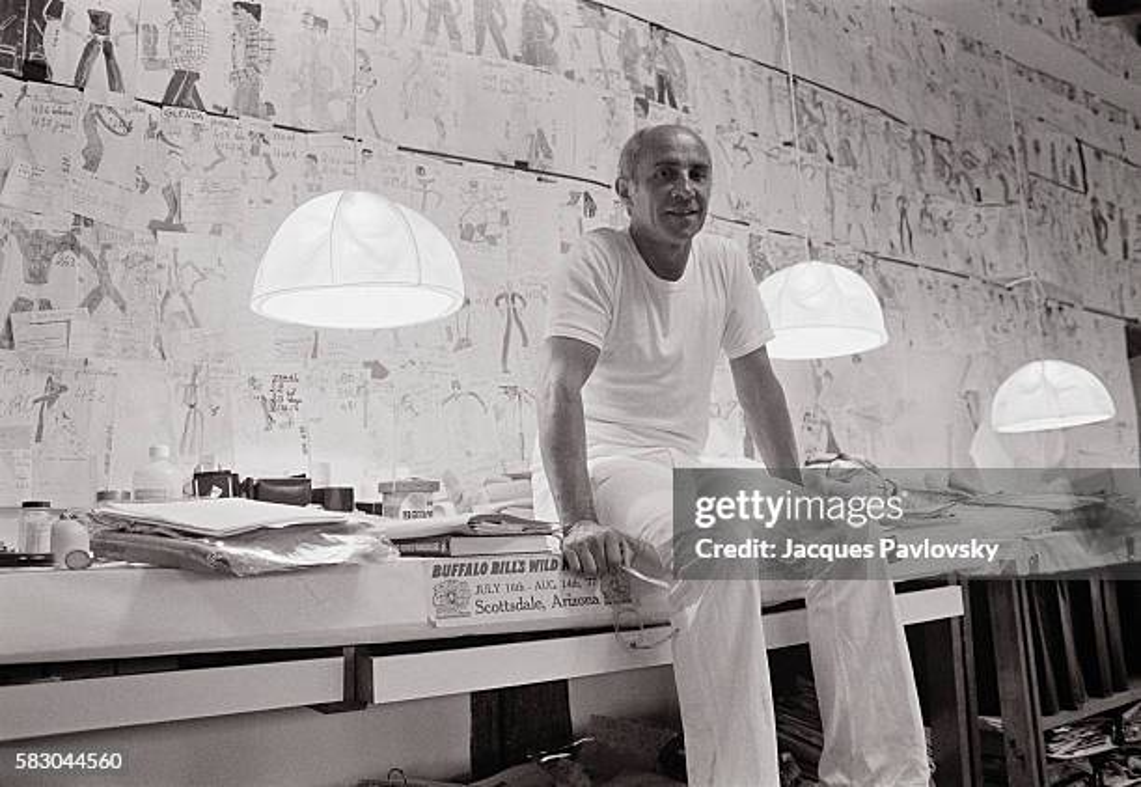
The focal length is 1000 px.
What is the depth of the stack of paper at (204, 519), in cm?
143.4
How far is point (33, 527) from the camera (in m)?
2.10
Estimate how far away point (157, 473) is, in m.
2.17
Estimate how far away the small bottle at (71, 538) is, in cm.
183.0
